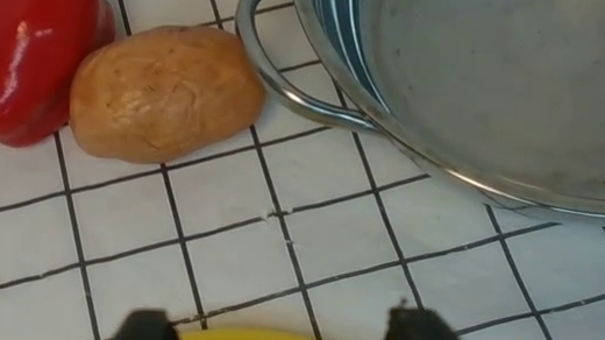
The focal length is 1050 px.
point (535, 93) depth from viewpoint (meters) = 0.527
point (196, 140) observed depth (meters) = 0.484
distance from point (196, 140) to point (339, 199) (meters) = 0.075
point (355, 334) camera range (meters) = 0.471
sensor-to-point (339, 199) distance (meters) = 0.504
